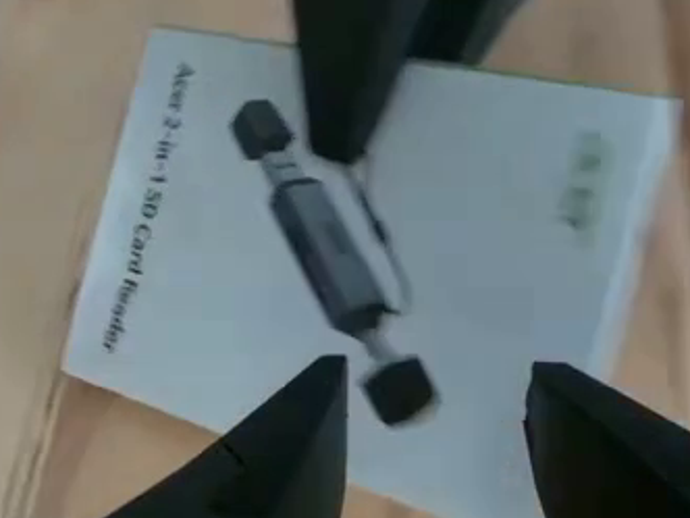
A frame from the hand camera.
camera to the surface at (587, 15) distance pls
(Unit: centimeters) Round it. The depth is 24 cm.
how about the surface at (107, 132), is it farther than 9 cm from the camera yes
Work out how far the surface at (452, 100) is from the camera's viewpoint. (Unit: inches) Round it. Estimated at 4 in.
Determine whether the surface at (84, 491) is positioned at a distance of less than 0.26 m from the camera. yes
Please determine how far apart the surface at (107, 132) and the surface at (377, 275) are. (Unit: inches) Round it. The distance is about 5 in.
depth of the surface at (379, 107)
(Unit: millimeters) Its depth is about 106 mm.
